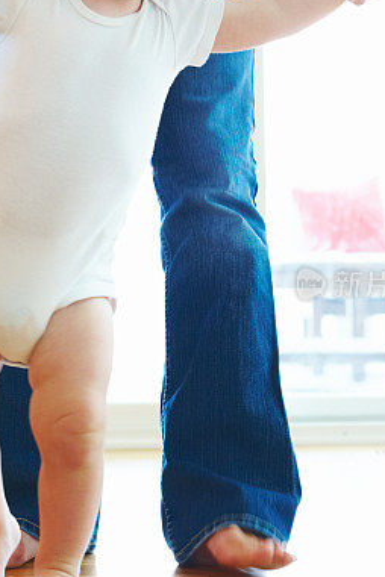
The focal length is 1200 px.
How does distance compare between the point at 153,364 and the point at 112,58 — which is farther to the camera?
the point at 153,364

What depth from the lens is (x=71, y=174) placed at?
1040 millimetres

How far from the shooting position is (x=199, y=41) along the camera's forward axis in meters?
1.10

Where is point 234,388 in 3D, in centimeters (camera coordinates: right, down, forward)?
(4, 10, 121)

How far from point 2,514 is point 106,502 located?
1.85 ft

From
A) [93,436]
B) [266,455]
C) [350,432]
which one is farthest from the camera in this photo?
[350,432]

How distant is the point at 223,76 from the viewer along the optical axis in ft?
4.14

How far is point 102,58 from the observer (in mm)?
1051

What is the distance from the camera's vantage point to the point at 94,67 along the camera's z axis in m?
1.05

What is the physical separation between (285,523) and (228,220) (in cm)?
31

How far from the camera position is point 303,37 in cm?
240

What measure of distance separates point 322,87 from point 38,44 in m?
1.42

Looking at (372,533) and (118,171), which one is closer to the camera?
(118,171)

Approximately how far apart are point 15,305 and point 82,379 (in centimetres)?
9

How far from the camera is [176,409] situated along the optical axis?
123 cm

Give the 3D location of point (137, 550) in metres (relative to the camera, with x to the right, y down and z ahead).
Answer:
(-0.06, 0.29, 1.31)

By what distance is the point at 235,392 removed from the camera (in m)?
1.21

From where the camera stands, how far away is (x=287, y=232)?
2.41 metres

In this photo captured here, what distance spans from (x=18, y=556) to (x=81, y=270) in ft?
1.13

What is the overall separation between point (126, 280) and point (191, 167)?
111cm

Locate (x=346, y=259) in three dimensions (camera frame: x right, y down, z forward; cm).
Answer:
(31, -6, 242)

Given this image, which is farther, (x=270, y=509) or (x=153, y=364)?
(x=153, y=364)

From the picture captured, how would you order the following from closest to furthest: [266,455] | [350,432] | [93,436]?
[93,436] < [266,455] < [350,432]
